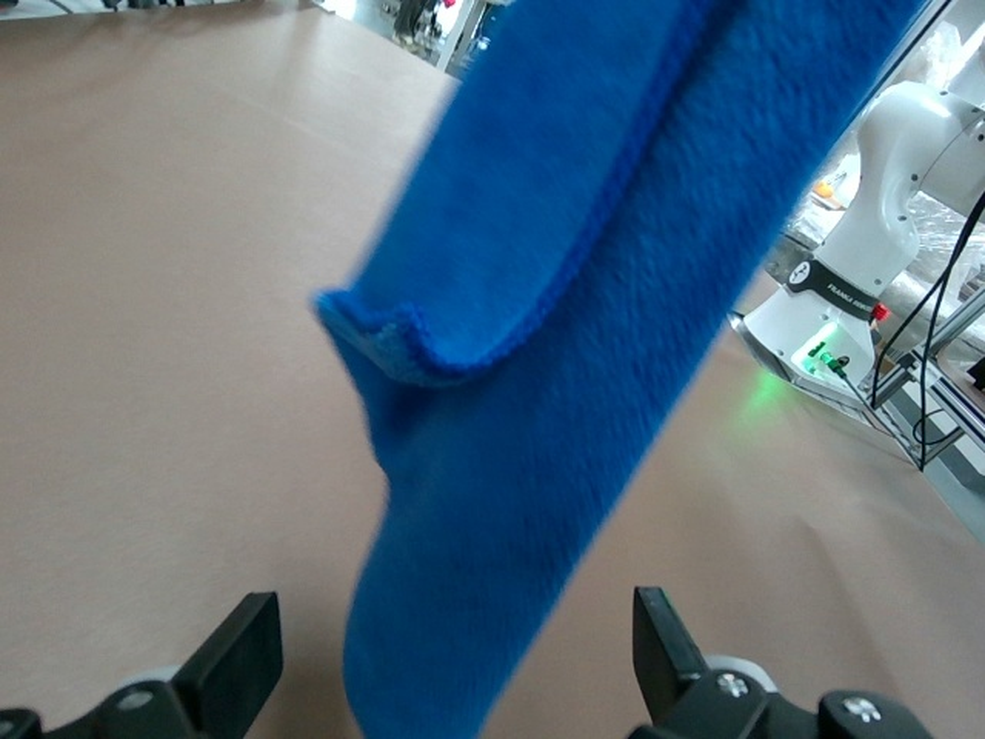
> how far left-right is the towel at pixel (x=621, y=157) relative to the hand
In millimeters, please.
Measured left/right from the fingertips, the towel at pixel (x=621, y=157) sits 36 mm to the right.
